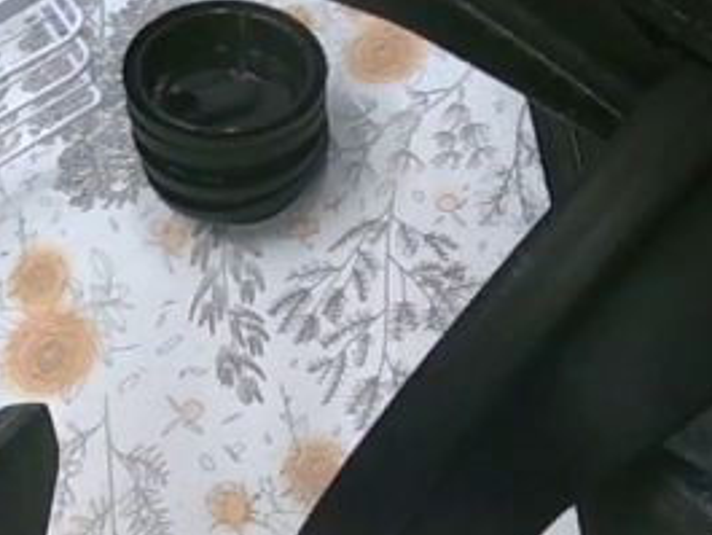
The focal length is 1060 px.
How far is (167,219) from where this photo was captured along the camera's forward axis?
50.5cm

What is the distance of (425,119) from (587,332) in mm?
414

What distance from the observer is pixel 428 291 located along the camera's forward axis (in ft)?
1.527

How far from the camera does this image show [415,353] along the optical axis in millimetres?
451

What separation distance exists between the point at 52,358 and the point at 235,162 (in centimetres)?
12.6

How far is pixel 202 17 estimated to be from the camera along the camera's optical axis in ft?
1.594

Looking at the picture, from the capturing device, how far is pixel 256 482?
0.432m

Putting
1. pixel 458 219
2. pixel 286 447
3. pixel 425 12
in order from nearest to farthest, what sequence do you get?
pixel 425 12 → pixel 286 447 → pixel 458 219

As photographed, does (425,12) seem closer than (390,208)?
Yes

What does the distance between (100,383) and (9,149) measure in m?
0.151

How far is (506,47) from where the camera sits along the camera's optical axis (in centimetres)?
11.9

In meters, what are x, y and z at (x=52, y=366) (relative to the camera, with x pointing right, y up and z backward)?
(-0.139, -0.045, -0.475)

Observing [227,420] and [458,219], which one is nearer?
[227,420]

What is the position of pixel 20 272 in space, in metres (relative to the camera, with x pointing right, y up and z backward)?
(-0.162, -0.003, -0.504)

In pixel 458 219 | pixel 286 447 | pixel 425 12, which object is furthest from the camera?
pixel 458 219

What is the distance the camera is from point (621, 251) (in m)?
0.103

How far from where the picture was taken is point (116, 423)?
0.455 metres

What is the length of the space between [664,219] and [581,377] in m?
0.018

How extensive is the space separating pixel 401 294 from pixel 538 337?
0.365 meters

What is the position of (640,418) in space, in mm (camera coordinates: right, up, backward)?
(29, -16, -110)

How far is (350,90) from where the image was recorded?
1.734ft

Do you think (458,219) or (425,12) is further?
(458,219)

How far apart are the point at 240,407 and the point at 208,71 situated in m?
0.156
